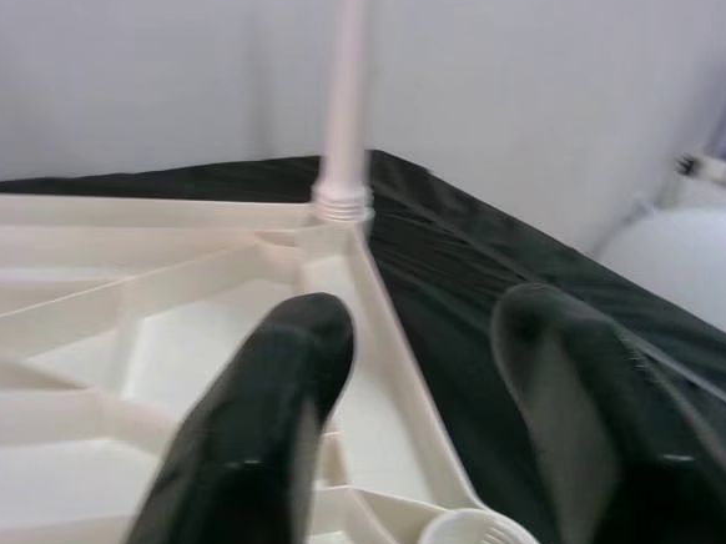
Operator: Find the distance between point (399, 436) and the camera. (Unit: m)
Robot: 0.262
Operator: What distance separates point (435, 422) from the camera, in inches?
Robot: 10.2
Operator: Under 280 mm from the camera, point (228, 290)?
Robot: no
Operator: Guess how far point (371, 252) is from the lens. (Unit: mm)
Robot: 496
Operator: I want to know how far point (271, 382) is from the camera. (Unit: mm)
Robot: 66
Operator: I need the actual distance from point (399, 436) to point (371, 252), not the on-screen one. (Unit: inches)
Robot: 10.1
